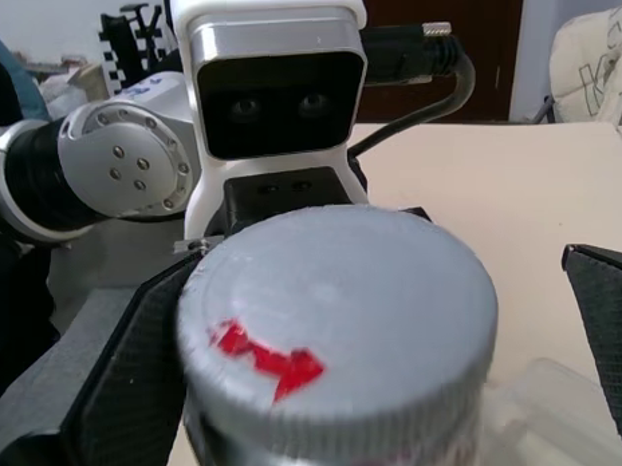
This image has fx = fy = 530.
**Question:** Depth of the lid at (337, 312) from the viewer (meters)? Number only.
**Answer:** 0.073

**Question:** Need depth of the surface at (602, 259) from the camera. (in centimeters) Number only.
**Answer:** 8.7

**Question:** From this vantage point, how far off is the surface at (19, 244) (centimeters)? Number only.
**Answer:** 29.6

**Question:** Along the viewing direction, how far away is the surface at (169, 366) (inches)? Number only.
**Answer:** 3.1

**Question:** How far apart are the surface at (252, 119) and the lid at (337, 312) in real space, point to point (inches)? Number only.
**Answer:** 3.0

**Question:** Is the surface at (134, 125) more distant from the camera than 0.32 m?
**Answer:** no

